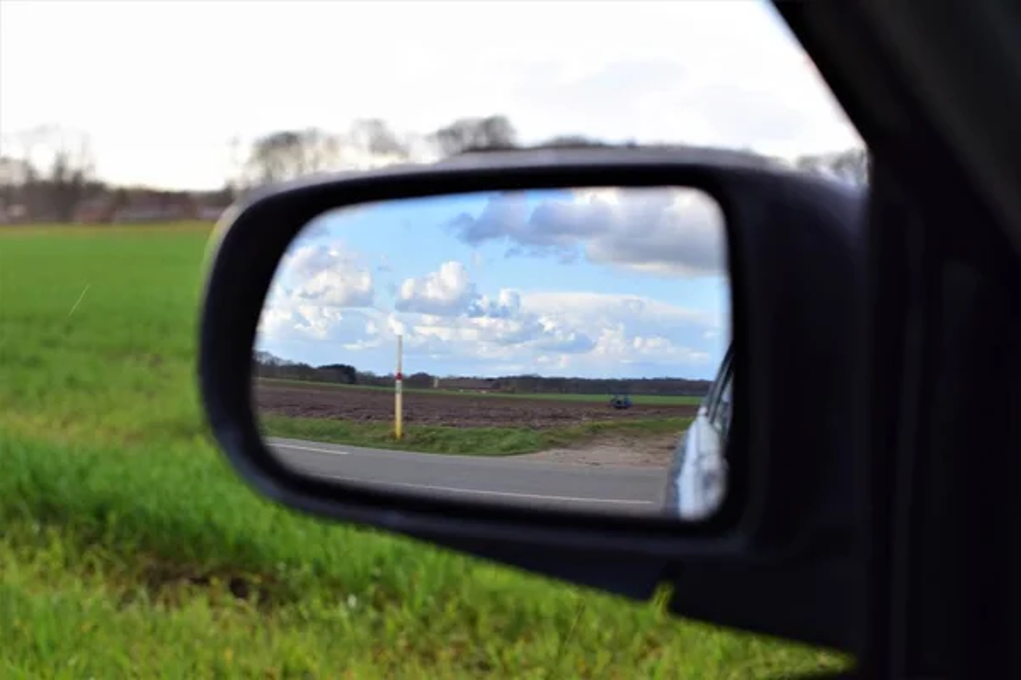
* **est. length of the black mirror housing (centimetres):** 23.0
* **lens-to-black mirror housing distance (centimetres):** 61.6
